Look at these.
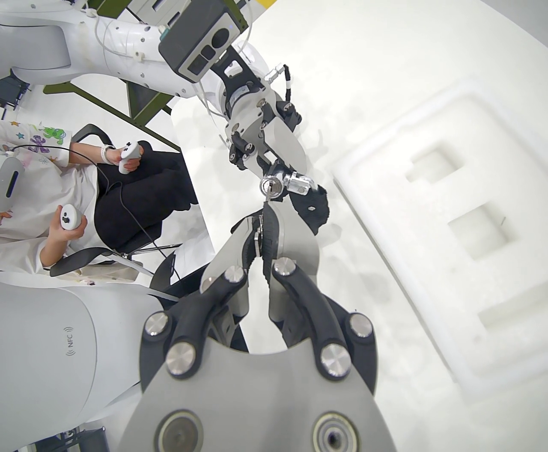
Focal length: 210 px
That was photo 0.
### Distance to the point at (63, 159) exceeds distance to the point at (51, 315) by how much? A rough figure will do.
43cm

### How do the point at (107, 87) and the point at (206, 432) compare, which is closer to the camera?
The point at (206, 432)

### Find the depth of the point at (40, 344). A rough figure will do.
23cm

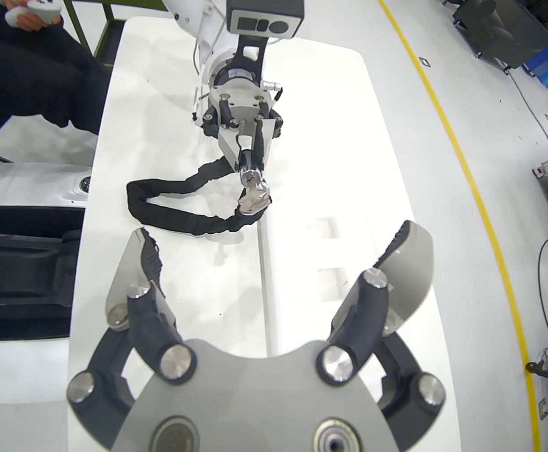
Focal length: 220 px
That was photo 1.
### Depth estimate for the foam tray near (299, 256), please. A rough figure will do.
33cm

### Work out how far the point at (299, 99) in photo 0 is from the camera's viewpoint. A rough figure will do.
38cm

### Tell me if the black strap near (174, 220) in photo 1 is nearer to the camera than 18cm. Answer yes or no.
No

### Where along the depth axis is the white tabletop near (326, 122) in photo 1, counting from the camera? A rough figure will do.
46cm

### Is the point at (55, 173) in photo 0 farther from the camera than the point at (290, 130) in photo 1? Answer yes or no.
Yes

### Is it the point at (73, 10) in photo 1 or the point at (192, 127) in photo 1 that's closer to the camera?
The point at (192, 127) in photo 1

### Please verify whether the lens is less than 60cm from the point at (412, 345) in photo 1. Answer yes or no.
Yes

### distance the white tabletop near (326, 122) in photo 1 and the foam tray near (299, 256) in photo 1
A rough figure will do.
31cm

